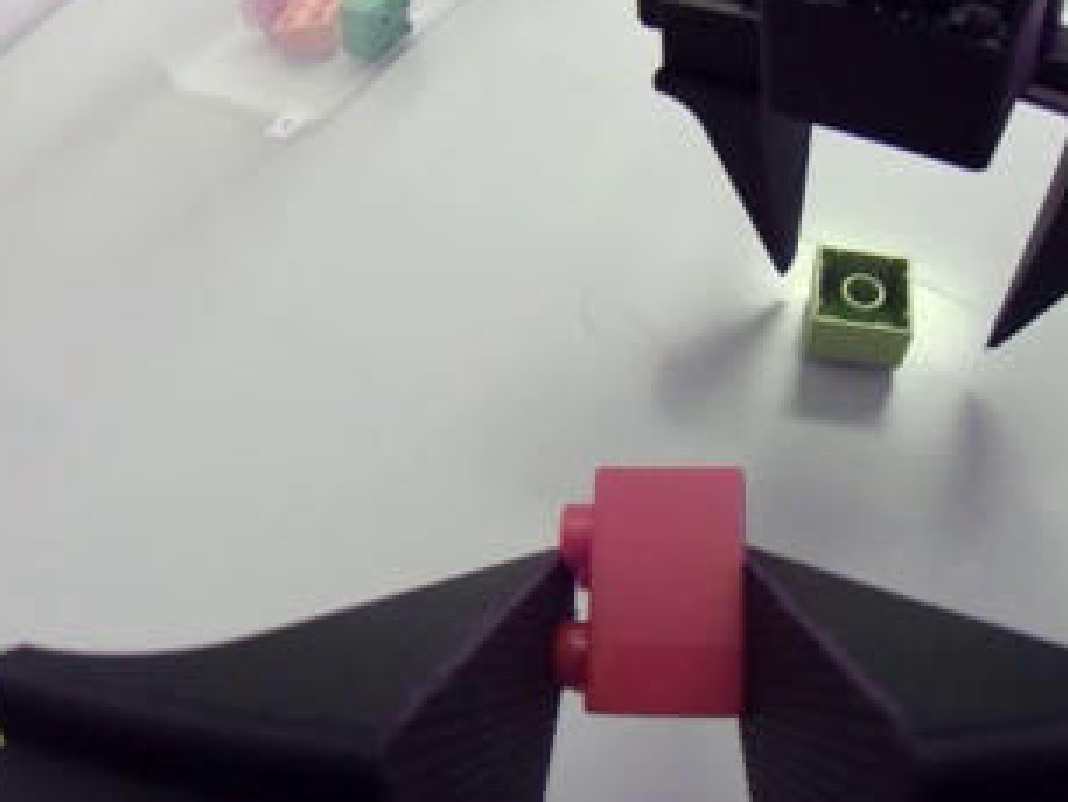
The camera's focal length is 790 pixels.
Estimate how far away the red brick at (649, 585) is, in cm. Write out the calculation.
True span ≈ 3.2 cm
Endpoints: (649, 467), (649, 716)
Apparent span = 716 − 467 = 249 px
Distance from the camera = focal length × true span / apparent span = 790 × 3.2 / 249 = 10.2 cm
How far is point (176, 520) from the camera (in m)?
0.224
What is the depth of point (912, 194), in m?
0.295
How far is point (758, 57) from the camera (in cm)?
19.1
